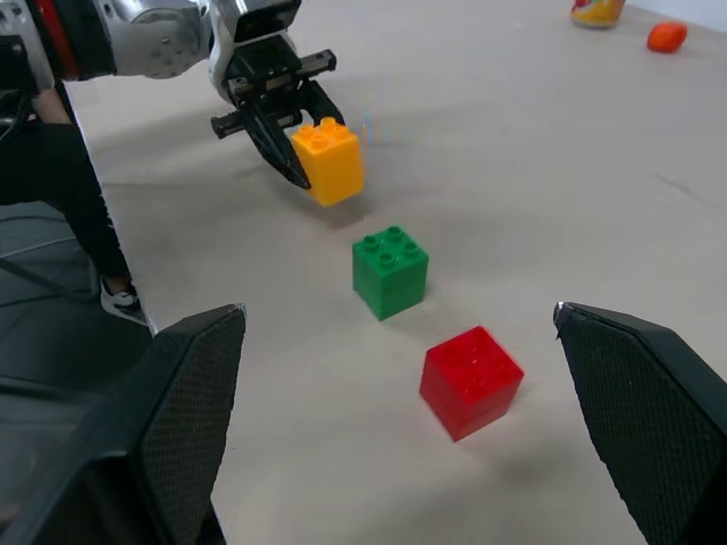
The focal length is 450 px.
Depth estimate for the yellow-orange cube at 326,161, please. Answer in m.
The camera is 0.261m from the yellow-orange cube at 326,161.
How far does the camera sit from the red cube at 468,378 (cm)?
18.5cm, roughly.
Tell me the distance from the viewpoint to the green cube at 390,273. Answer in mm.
It's 229mm away.
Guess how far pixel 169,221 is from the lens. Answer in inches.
Depth: 12.3in.
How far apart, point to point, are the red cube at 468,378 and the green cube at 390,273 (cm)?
That's roughly 6.9cm.
